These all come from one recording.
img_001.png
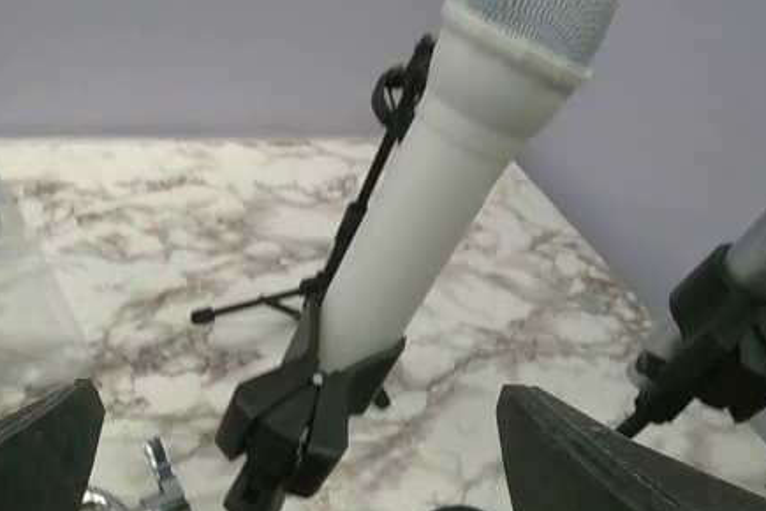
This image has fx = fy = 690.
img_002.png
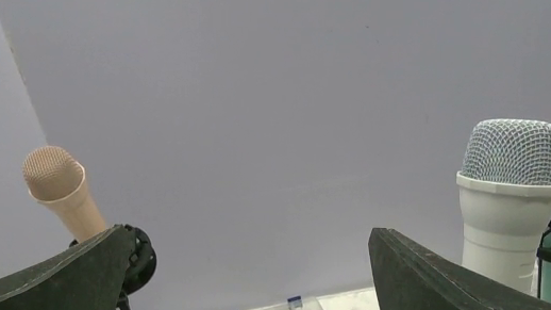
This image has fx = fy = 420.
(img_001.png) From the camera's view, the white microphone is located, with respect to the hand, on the right.
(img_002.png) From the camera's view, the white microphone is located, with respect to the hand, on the right.
